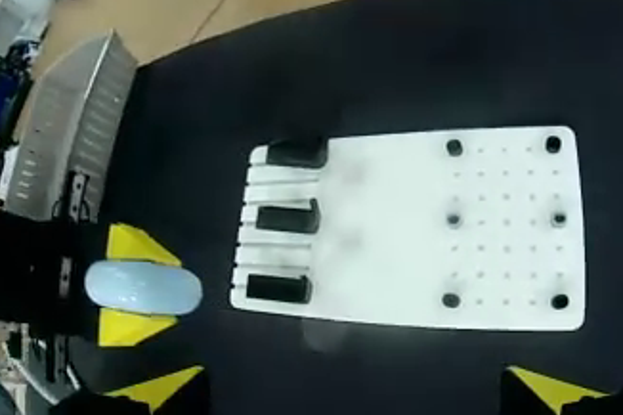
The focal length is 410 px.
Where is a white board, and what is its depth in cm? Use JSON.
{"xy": [423, 226], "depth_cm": 31.1}
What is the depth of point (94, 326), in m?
0.18
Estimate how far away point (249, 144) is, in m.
0.40
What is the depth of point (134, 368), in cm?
38.8
